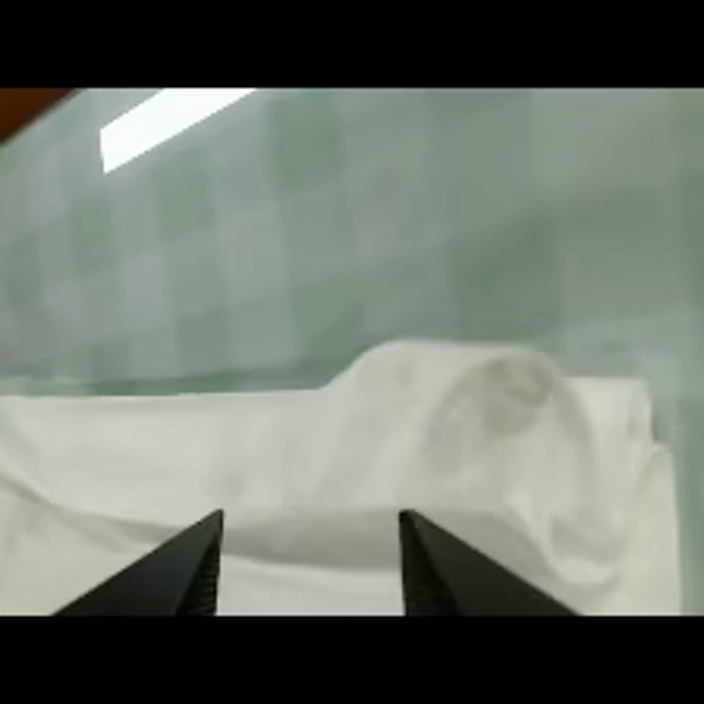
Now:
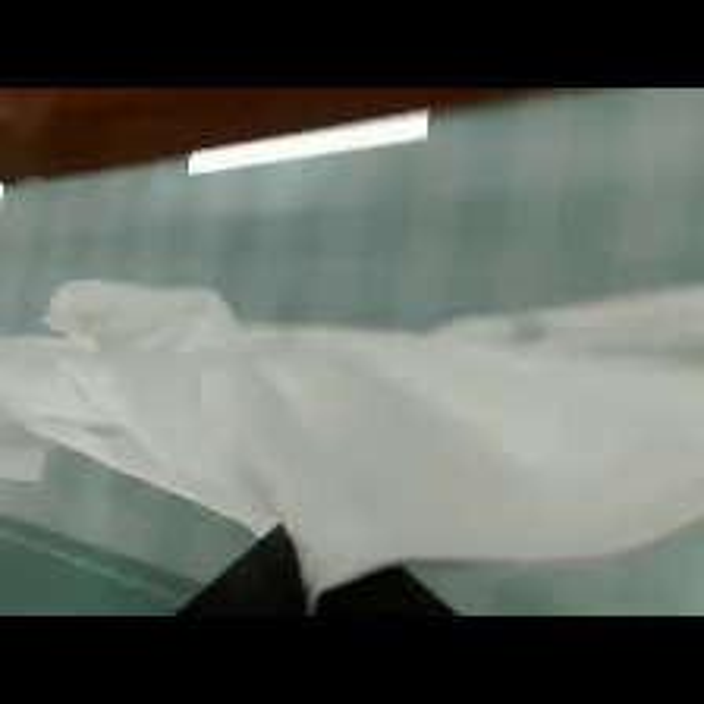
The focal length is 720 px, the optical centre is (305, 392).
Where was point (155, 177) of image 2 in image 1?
out of view
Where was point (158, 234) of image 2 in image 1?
out of view
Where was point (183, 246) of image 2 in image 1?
out of view
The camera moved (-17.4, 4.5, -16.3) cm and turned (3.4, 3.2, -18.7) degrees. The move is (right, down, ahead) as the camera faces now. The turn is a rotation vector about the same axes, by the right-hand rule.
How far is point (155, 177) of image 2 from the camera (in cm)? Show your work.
In image 1: out of view, so can't triangulate
Depth by eye ~ 70.6 cm
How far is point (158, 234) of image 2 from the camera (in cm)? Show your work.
In image 1: out of view, so can't triangulate
Depth by eye ~ 69.3 cm
